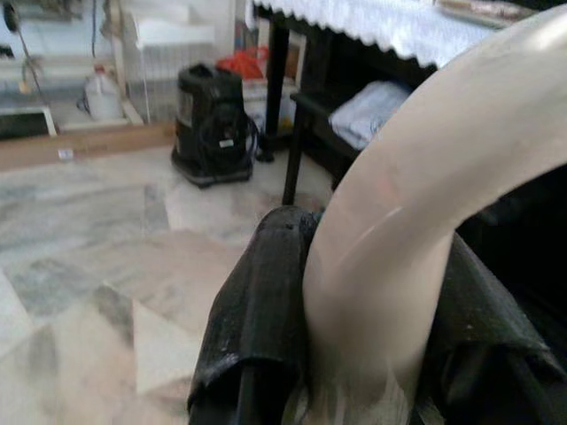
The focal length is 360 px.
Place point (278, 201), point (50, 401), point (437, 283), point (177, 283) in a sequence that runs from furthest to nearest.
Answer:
1. point (278, 201)
2. point (177, 283)
3. point (50, 401)
4. point (437, 283)

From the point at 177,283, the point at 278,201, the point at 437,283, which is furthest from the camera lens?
the point at 278,201

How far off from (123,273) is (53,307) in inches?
7.27

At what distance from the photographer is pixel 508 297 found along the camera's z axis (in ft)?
0.200

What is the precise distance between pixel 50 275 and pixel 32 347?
0.216 m

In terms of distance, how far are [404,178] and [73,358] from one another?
99.6 centimetres

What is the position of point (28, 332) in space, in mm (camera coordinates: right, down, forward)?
(-618, 299, 871)

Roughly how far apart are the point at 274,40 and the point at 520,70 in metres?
1.374

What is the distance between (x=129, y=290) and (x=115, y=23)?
1175 millimetres

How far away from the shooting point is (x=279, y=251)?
0.067m

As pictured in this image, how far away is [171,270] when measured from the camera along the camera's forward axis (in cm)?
106.3

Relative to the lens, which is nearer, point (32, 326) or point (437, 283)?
point (437, 283)

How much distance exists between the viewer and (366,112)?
895 millimetres

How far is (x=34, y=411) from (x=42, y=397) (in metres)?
0.027

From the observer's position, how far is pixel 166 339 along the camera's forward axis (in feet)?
2.942

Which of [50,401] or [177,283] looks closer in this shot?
[50,401]

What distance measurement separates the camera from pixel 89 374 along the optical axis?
0.817 m

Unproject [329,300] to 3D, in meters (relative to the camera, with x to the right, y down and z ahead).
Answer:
(0.007, 0.014, 0.057)

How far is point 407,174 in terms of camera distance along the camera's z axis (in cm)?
6.0

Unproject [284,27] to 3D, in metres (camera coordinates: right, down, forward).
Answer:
(0.003, -0.602, 1.193)

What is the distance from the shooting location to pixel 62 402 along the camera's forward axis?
0.771 m

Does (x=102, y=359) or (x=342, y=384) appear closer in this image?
(x=342, y=384)

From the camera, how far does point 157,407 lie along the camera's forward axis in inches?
30.82
